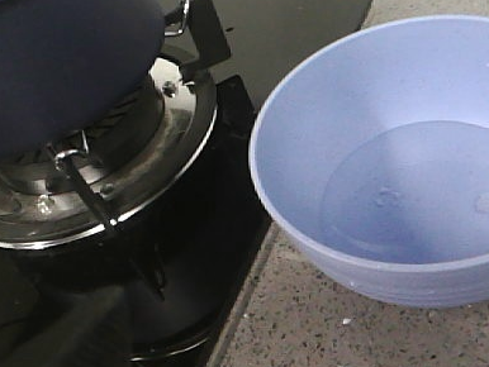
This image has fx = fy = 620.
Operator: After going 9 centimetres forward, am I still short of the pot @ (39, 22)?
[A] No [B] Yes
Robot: B
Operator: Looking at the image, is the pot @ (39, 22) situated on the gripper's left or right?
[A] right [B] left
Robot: B
